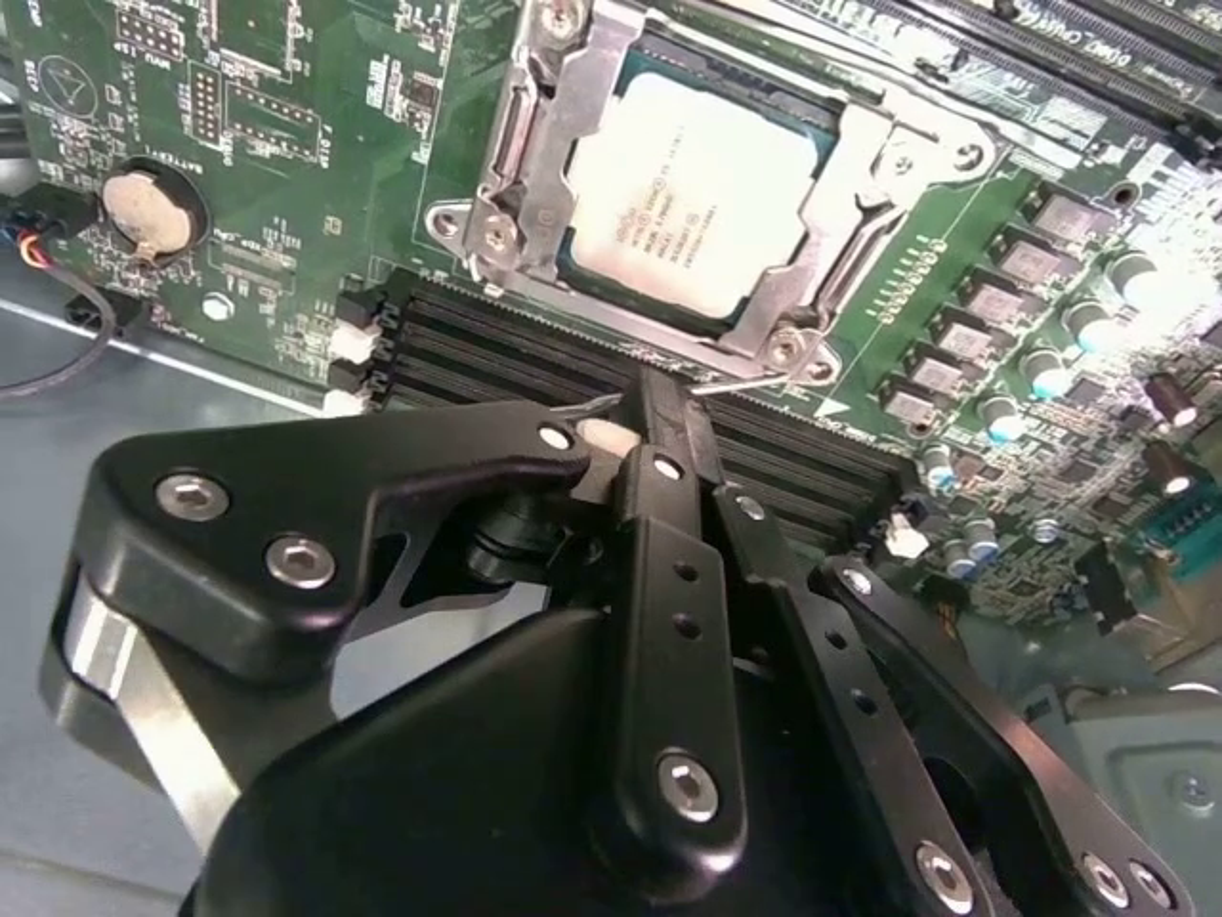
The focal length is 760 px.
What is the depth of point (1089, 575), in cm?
21.3
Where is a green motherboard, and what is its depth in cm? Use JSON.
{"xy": [251, 113], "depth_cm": 16.1}
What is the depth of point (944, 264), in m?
0.164
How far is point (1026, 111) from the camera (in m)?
0.141
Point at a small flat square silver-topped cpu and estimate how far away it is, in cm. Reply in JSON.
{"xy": [703, 182], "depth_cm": 15.0}
